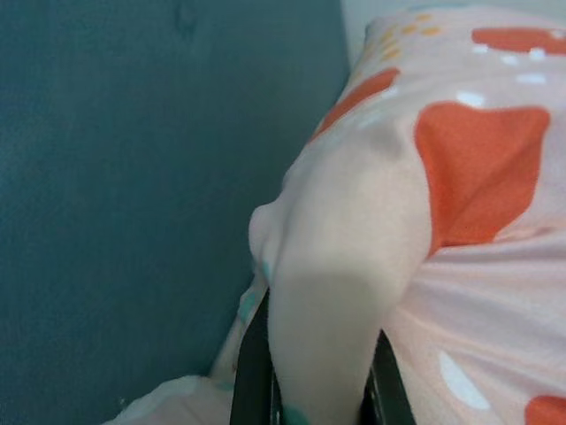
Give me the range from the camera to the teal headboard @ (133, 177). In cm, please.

24.8 cm.

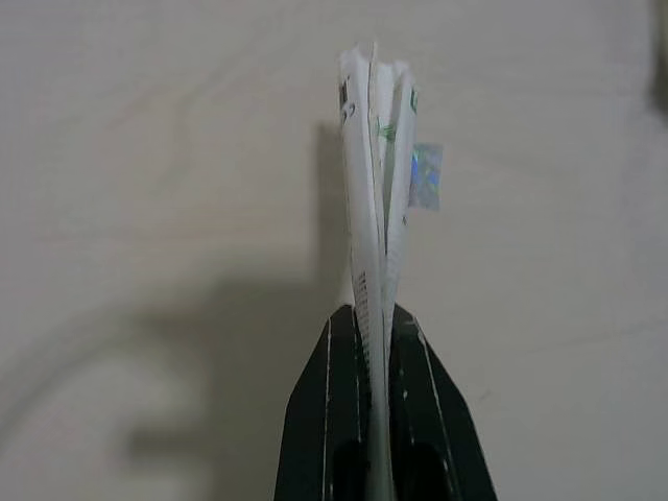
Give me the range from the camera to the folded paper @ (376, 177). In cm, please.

10.3 cm.

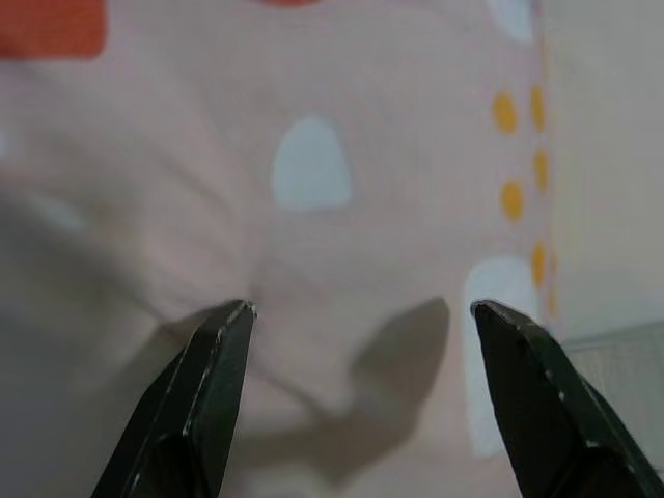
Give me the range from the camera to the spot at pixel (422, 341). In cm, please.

12.8 cm.

